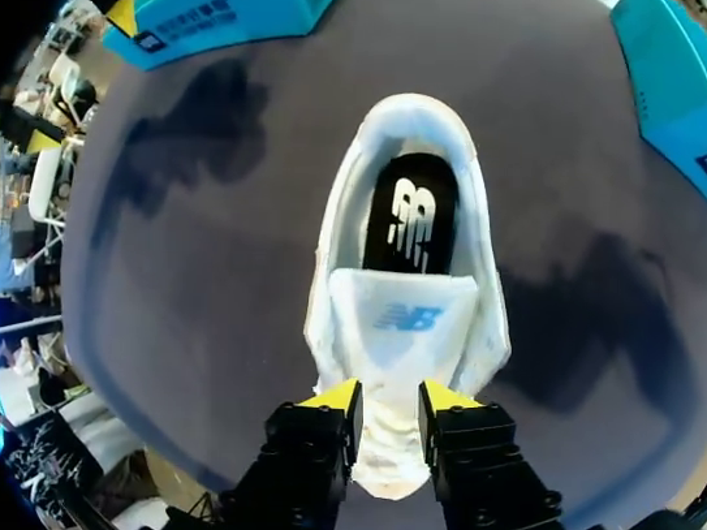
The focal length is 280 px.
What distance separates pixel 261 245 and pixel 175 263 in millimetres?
124

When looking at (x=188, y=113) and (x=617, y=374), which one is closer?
(x=617, y=374)

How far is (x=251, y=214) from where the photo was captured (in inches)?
9.61

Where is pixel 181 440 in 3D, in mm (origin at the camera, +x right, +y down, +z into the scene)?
(-267, 248, 284)

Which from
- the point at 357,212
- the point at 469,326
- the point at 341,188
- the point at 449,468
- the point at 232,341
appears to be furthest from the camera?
the point at 232,341

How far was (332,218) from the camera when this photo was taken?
13.7 cm

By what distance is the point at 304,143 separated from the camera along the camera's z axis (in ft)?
0.765

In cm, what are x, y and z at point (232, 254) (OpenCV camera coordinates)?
(-11.8, -1.1, 24.9)

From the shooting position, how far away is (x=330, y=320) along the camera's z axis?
122 mm

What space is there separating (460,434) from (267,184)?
0.796 ft

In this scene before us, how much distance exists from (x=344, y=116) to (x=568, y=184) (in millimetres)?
216

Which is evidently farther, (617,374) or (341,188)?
(617,374)

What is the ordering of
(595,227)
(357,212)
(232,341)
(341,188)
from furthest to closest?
(232,341) → (595,227) → (357,212) → (341,188)

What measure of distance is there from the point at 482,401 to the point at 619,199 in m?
0.249

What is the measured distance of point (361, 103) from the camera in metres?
0.222

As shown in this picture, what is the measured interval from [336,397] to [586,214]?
258 mm

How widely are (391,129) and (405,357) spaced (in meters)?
0.107

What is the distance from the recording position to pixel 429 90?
0.689ft

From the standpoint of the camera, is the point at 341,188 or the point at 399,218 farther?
the point at 399,218

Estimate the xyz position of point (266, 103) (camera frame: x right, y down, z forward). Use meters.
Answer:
(-0.096, -0.168, 0.241)

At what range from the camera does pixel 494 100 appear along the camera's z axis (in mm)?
198

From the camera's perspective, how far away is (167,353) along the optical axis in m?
0.276

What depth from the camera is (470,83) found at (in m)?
0.202
